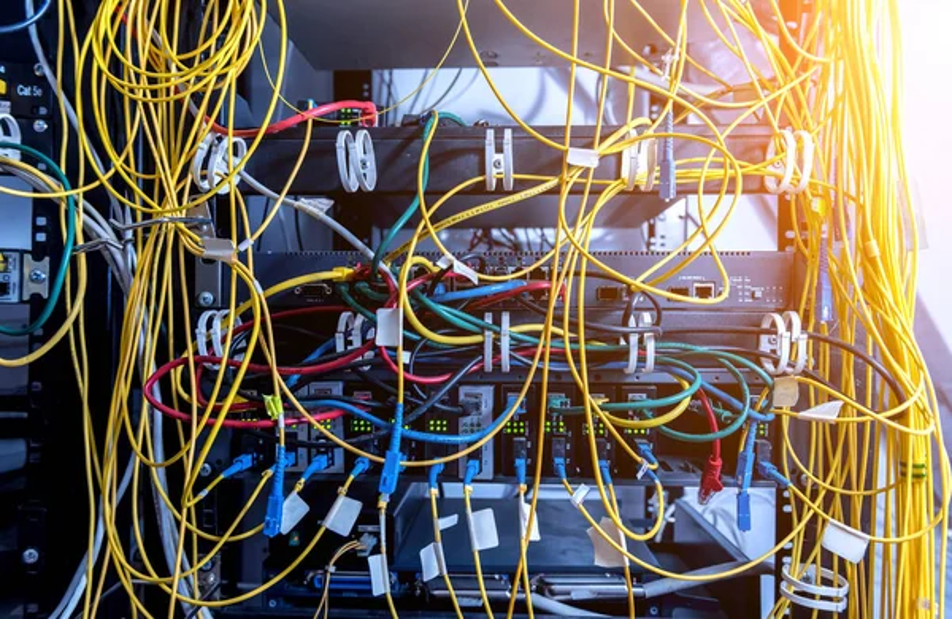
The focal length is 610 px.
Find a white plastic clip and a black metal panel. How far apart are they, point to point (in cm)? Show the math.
White plastic clip: pixel (816, 589), depth ~ 44.1 cm
Black metal panel: pixel (465, 159), depth ~ 46.2 cm
Offset across the image ~ 40.2 cm
Depth offset = 46.2 - 44.1 = 2.1 cm
Total distance = sqrt(offset across the image**2 + depth offset**2) = sqrt(40.2**2 + 2.1**2) = 40.3 cm
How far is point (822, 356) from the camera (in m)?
0.477
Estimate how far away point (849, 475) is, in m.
0.477
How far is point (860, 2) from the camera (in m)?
0.432
